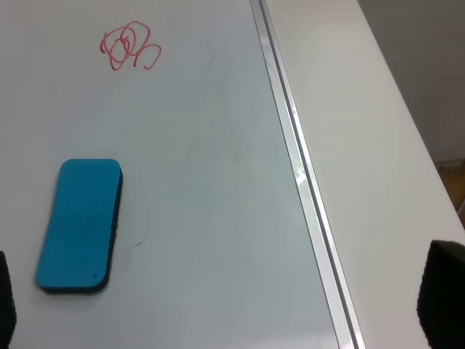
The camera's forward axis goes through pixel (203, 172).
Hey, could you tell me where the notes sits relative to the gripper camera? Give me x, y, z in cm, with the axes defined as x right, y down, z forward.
(-8.6, -14.5, 57.2)
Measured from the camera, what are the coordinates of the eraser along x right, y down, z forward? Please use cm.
(-10.1, 4.4, 40.7)
